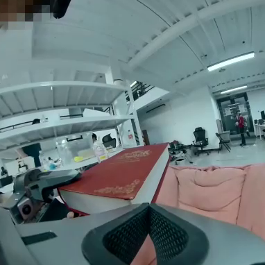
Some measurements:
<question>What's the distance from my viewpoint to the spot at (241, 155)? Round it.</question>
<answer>About 2.2 meters</answer>
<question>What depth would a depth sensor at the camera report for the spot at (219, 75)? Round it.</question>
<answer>About 2.9 meters</answer>
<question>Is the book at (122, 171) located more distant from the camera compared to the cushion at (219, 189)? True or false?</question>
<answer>False</answer>
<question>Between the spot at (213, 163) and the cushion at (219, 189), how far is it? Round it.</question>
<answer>About 2.9 meters</answer>
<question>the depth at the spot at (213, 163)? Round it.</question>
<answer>About 2.4 meters</answer>
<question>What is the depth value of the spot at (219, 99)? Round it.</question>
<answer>About 4.2 meters</answer>
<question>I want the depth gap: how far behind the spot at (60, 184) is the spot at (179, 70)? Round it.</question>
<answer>About 2.7 meters</answer>
